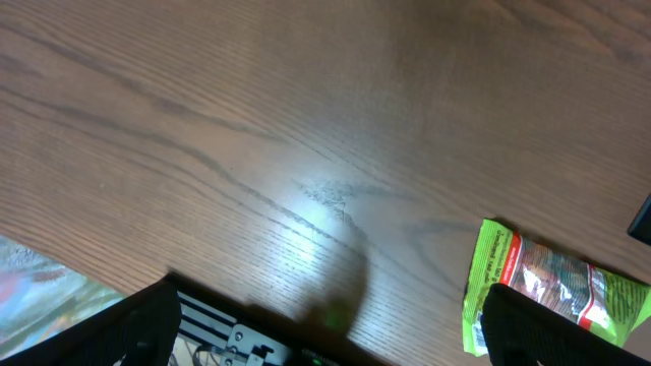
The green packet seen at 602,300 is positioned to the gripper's right.
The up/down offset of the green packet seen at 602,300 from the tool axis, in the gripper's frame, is 5.8 inches down.
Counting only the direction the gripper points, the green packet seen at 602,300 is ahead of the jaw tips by 5.7 inches.
